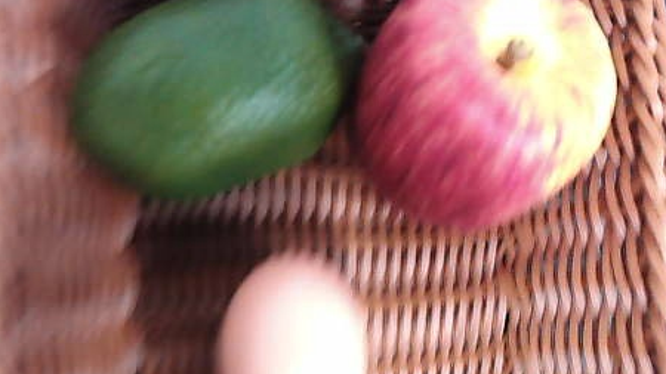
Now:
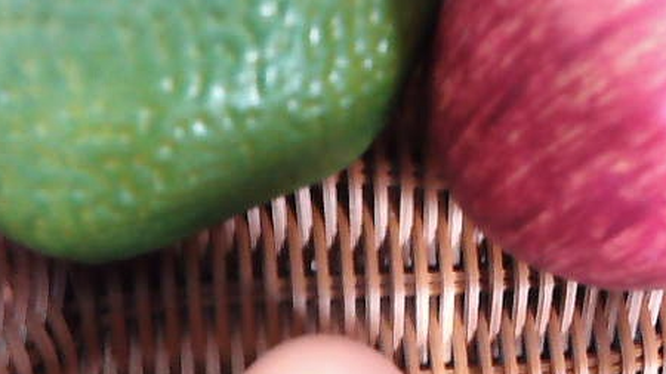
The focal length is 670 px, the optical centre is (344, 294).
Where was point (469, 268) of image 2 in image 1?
[380, 233]
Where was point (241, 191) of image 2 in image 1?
[260, 158]
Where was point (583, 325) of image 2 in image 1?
[450, 272]
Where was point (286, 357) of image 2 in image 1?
[275, 257]
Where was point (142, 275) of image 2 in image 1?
[179, 227]
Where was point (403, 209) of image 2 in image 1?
[340, 195]
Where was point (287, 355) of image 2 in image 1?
[276, 257]
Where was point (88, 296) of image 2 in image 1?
[144, 238]
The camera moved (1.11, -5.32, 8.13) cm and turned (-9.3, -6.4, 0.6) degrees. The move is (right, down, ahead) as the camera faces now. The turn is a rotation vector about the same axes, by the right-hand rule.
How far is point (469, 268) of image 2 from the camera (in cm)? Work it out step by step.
Match in image 1: (380, 233)
Lens distortion: small
With the camera's turn undone = (380, 233) rotated by (9.3, 6.4, -0.6) degrees = (457, 118)
Parallax in y = 118 - 268 = -150 px
Pixels from centre = 118 - 294 = -176 px
Depth = (focal length * move down - pixels from centre * move ahead) / parallax = (670 * (-5.32) - (-176) * 8.13) / (-150) = (-3564.4 - (-1430.88)) / (-150) = -2133.52 / (-150) = 14.2 cm
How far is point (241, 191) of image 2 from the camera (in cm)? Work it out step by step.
Match in image 1: (260, 158)
Lens distortion: small
With the camera's turn undone = (260, 158) rotated by (9.3, 6.4, -0.6) degrees = (331, 42)
Parallax in y = 42 - 191 = -149 px
Pixels from centre = 42 - 294 = -252 px
Depth = (focal length * move down - pixels from centre * move ahead) / parallax = (670 * (-5.32) - (-252) * 8.13) / (-149) = (-3564.4 - (-2048.76)) / (-149) = -1515.64 / (-149) = 10.2 cm
